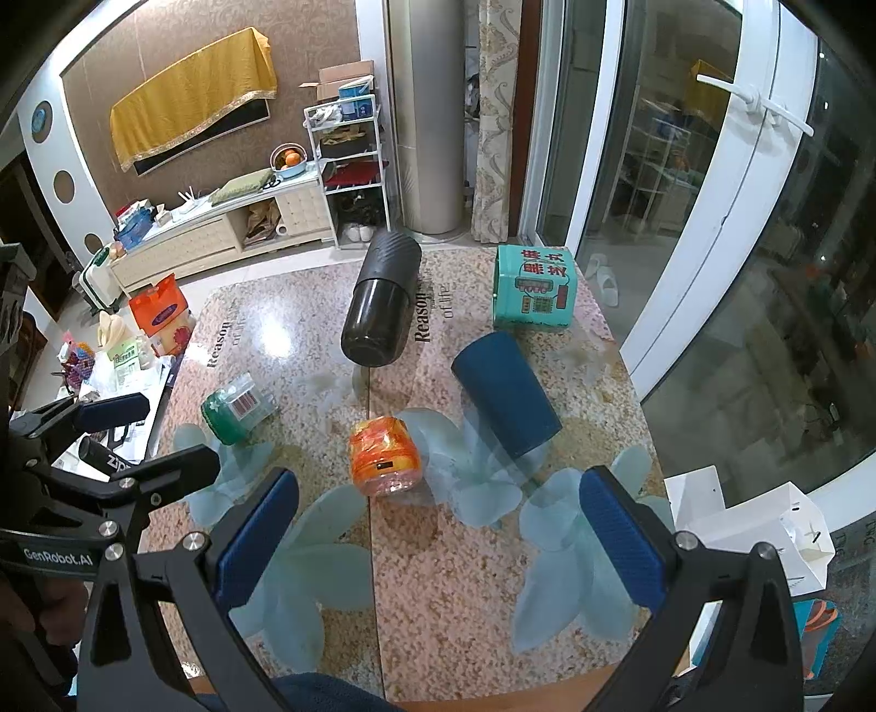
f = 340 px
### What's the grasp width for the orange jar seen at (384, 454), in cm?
roughly 6.2 cm

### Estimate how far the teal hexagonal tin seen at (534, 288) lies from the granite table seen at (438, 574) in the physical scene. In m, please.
roughly 0.314 m

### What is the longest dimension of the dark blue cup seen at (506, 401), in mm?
roughly 120 mm

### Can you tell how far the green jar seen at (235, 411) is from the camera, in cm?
roughly 31.7 cm

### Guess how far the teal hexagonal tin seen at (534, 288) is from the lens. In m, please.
roughly 0.356 m

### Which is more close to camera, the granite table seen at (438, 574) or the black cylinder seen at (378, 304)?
the granite table

